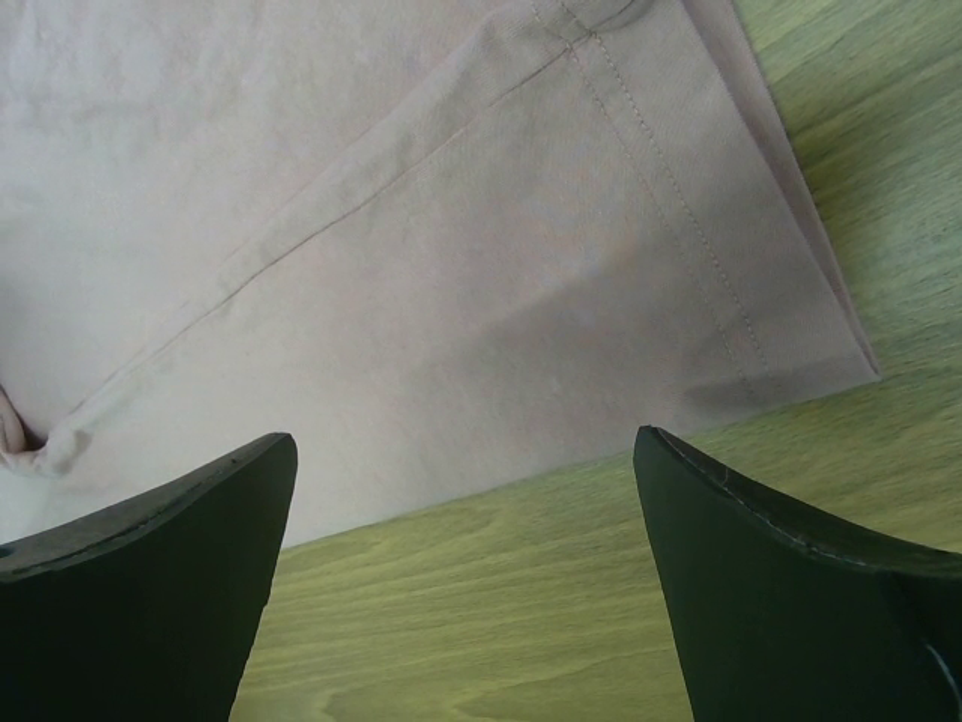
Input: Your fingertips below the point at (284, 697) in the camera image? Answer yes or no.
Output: No
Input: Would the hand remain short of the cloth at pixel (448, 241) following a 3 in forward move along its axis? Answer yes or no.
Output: No
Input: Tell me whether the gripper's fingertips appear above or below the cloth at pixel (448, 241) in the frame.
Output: Below
